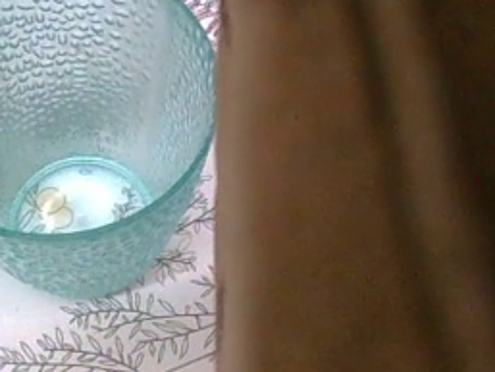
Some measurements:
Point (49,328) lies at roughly 0.25 m from the camera.
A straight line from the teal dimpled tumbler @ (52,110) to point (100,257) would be 0.08 m long.
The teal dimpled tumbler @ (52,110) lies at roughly 0.24 m from the camera.
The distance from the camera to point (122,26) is 0.21 m.
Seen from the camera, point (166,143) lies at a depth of 0.24 m.
